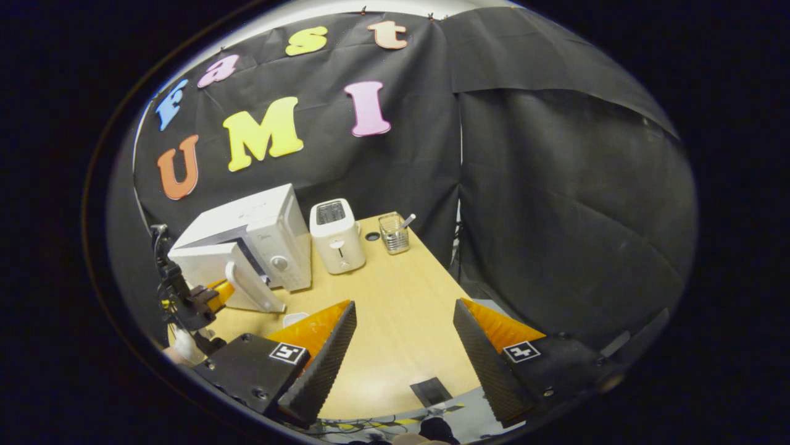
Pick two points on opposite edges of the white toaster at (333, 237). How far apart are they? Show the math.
Real span ~ 12.9 cm
Edge pixels: (314, 243), (360, 229)
Span in pixels = sqrt((360 - 314)**2 + (243 - 229)**2) = 48 px
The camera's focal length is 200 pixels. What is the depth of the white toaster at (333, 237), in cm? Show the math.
Distance = focal length * real span / span in pixels = 200 * 12.9 / 48 = 53.8 cm
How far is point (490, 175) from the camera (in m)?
0.758
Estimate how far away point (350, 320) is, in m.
0.124
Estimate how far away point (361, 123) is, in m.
0.705
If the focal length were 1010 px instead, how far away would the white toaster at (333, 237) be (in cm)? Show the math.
Distance = focal length * real span / span in pixels = 1010 * 12.9 / 48 = 271.4 cm
